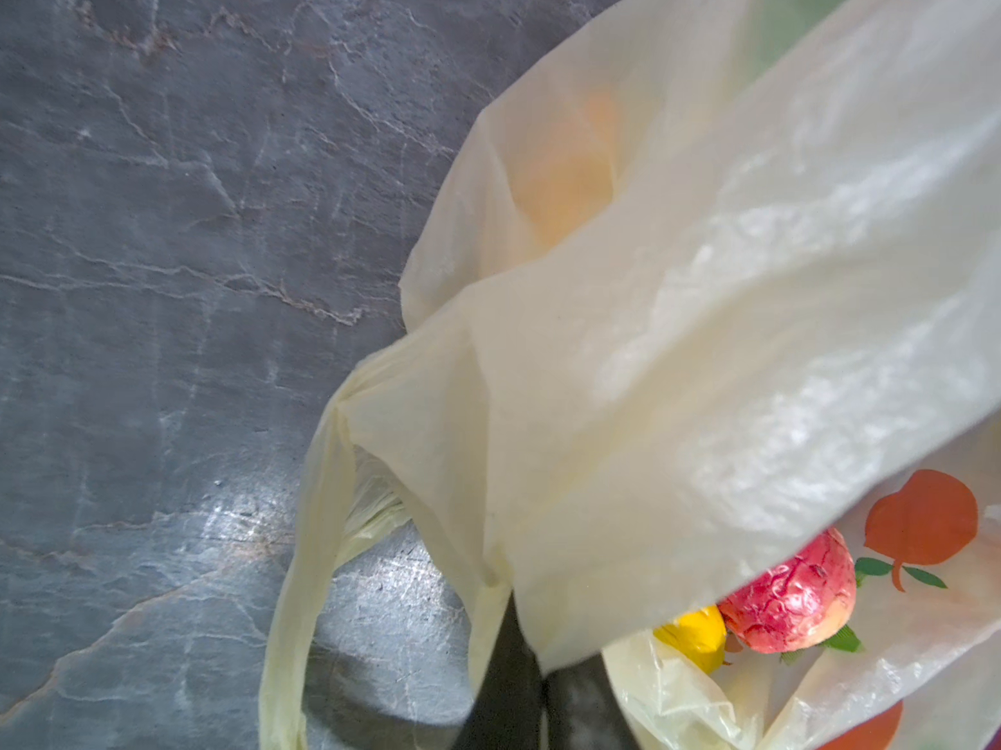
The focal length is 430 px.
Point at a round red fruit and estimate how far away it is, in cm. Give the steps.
Pixel: (789, 593)
Endpoints: (742, 641), (854, 565)
Apparent span = √((854 − 742)² + (641 − 565)²) = 135 px
Actual span ≈ 4.0 cm
Distance = focal length × actual span ÷ apparent span = 430 × 4.0 ÷ 135 = 12.7 cm
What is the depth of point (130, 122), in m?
0.111
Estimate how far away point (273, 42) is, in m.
0.121
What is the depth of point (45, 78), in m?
0.106
